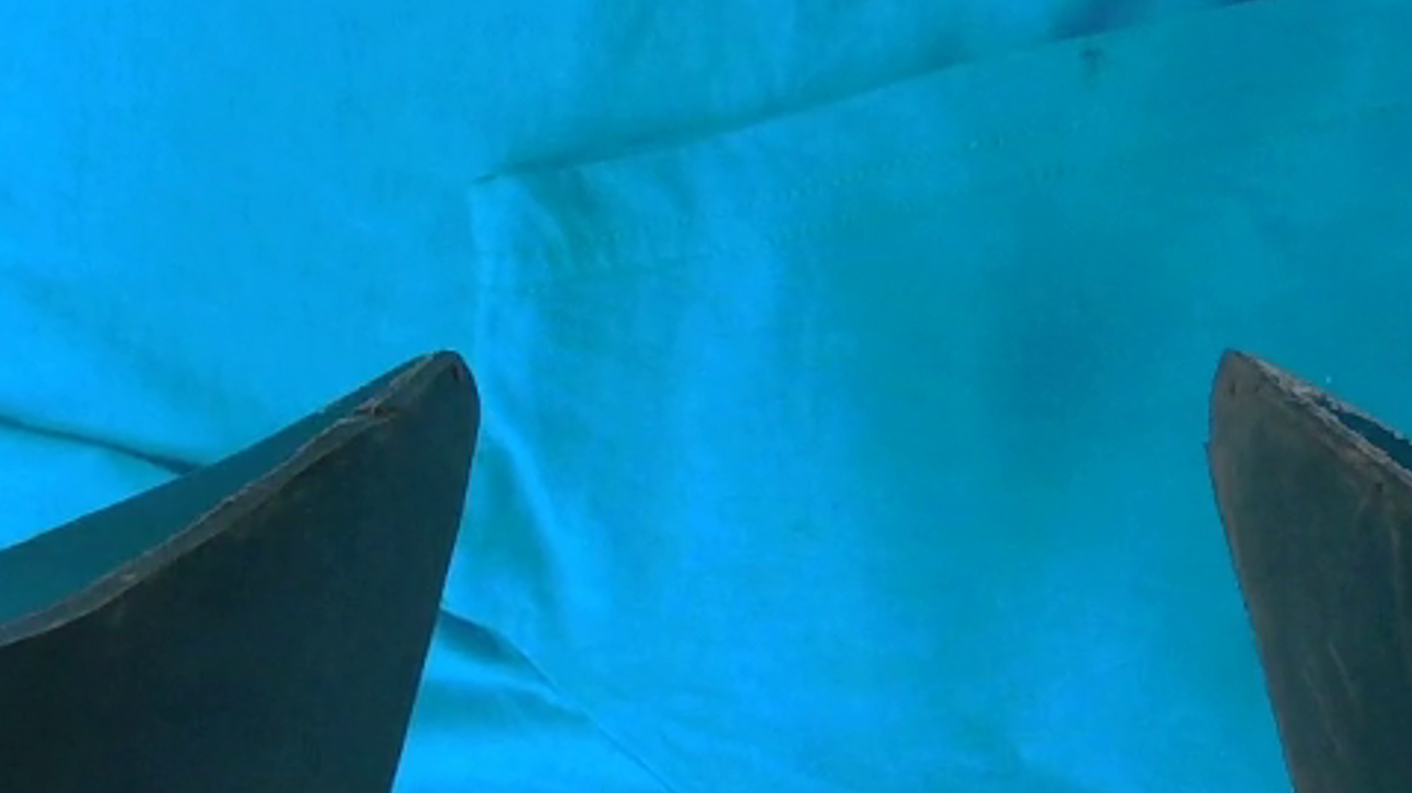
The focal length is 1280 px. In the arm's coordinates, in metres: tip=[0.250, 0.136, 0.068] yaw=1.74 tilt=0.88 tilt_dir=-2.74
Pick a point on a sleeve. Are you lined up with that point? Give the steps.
Sleeve: pixel (1021, 381)
Where the gripper would land if lowered vertically: (942, 331)
Error right in the image ≈ 0.013 m
Error up in the image ≈ -0.008 m
Image right, in the arm's axes = (cos(yaw), sin(yaw)) = (cos(1.74), sin(1.74)) = (-0.168, 0.986)
Image up, in the arm's axes = (-sin(yaw), cos(yaw)) = (-0.986, -0.168)
Move = error right × image right + error up × image up = 0.013 × (-0.168, 0.986) + (-0.008) × (-0.986, -0.168) = (0.006, 0.014) m
New position = tip + move = (0.250, 0.136) + (0.006, 0.014) = (0.256, 0.150) m
Distance to move = √(0.006² + 0.014²) = 0.015 m
Lined up (within 0.02 m)? 0.015 < 0.02, so yes
